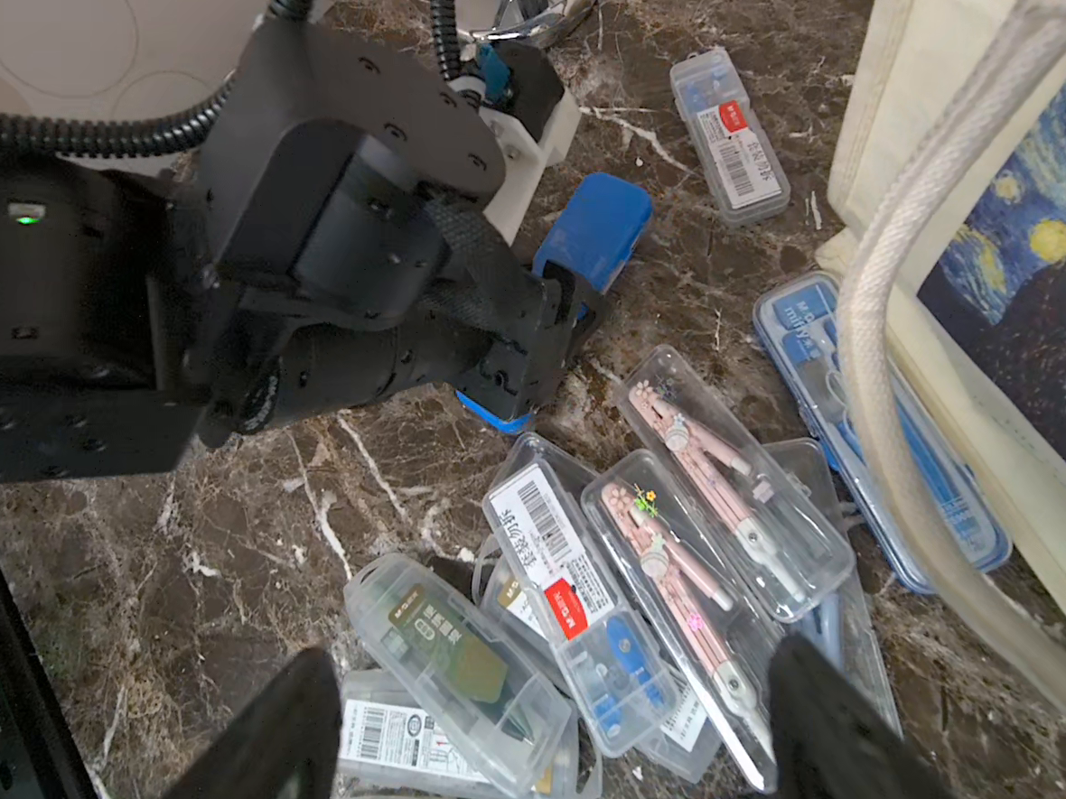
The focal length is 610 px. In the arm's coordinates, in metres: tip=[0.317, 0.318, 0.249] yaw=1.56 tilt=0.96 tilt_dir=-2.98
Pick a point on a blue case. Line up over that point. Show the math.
Blue case: at (597, 228)
Spot straight below the gripper: (655, 667)
Error right in the picture ~ -0.018 m
Error up in the picture ~ 0.217 m
Picture right, in the arm's axes = (cos(yaw), sin(yaw)) = (cos(1.56), sin(1.56)) = (0.011, 1.000)
Picture up, in the arm's axes = (-sin(yaw), cos(yaw)) = (-1.000, 0.011)
Move = error right * picture right + error up * picture up = -0.018 * (0.011, 1.000) + 0.217 * (-1.000, 0.011) = (-0.217, -0.016) m
New position = tip + move = (0.317, 0.318) + (-0.217, -0.016) = (0.100, 0.302) m
Length of the move = sqrt((-0.217)**2 + (-0.016)**2) = 0.218 m
Lined up before the move (within 0.02 m)? 0.218 >= 0.02, so no
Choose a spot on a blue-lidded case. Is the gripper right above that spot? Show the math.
Blue-lidded case: at (797, 311)
Spot straight below the gripper: (655, 667)
Error right in the picture ~ 0.088 m
Error up in the picture ~ 0.164 m
Picture right, in the arm's axes = (cos(yaw), sin(yaw)) = (cos(1.56), sin(1.56)) = (0.011, 1.000)
Picture up, in the arm's axes = (-sin(yaw), cos(yaw)) = (-1.000, 0.011)
Move = error right * picture right + error up * picture up = 0.088 * (0.011, 1.000) + 0.164 * (-1.000, 0.011) = (-0.163, 0.090) m
New position = tip + move = (0.317, 0.318) + (-0.163, 0.090) = (0.154, 0.408) m
Length of the move = sqrt((-0.163)**2 + 0.090**2) = 0.186 m
Lined up (within 0.02 m)? 0.186 >= 0.02, so no
